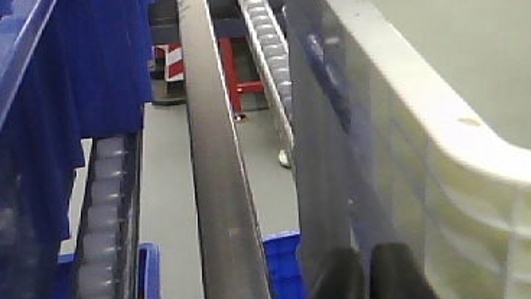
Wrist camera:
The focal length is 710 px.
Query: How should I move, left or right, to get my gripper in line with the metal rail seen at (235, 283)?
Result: left
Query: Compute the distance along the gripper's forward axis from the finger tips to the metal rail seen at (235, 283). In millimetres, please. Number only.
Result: 242
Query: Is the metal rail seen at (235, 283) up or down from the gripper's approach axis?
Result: down
